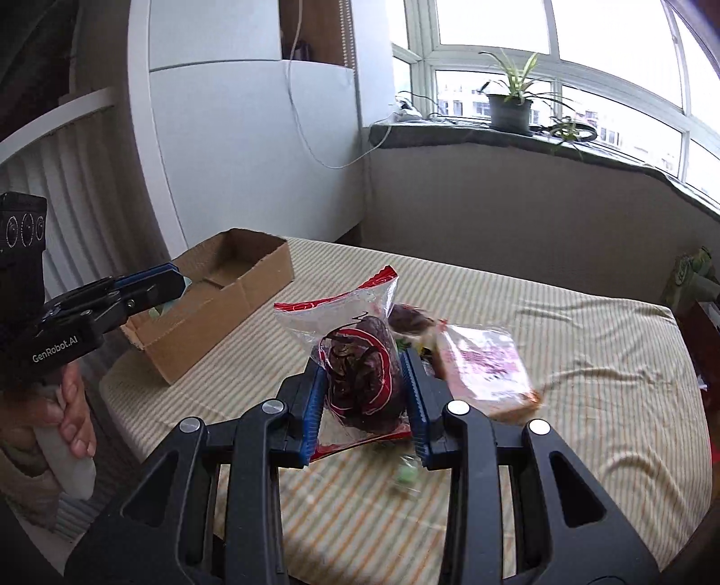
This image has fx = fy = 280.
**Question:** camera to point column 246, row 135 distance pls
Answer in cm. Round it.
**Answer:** 44

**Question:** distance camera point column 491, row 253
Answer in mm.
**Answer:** 758

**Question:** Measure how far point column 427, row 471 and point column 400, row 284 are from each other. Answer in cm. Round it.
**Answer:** 25

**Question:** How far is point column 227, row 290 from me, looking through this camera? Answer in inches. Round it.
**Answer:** 12

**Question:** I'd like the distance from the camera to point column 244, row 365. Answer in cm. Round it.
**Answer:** 28

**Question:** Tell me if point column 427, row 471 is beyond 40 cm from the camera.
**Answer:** no

